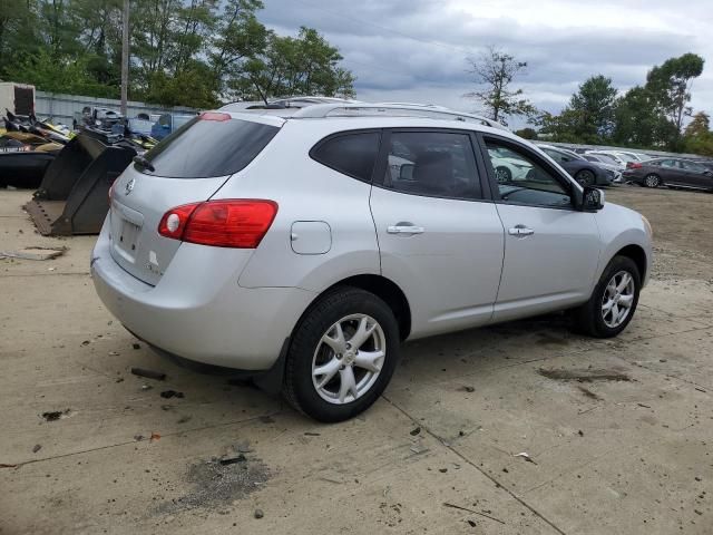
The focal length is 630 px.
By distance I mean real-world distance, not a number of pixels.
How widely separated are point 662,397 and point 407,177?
230cm

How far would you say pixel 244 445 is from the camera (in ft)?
10.8

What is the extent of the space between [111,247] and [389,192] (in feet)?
5.59

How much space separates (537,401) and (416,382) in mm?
782

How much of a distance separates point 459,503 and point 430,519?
0.20 metres

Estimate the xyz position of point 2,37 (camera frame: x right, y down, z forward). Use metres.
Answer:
(-25.33, -16.47, 45.38)

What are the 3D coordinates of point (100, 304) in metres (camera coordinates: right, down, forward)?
(-2.16, 0.32, 5.35)

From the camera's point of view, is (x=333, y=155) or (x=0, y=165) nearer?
(x=333, y=155)

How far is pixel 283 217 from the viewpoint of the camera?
3117 millimetres

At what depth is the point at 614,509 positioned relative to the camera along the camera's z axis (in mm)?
2938

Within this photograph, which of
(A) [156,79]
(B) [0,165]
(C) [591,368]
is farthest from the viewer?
(A) [156,79]

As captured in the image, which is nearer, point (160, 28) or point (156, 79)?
point (156, 79)

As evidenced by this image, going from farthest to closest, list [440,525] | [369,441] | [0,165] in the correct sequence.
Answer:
[0,165]
[369,441]
[440,525]

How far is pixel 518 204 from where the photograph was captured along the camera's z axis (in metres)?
4.35

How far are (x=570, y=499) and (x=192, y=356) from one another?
6.35 feet

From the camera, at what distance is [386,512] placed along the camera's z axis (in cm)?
280

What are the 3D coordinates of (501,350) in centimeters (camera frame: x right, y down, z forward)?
(113, 65, 495)

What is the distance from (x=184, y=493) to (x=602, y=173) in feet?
75.5

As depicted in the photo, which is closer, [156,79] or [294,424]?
[294,424]

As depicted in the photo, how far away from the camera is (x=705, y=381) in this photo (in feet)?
15.1

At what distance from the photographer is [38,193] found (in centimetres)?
975

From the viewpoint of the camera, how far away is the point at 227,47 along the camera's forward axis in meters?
45.9

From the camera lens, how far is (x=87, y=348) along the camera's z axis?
439 cm
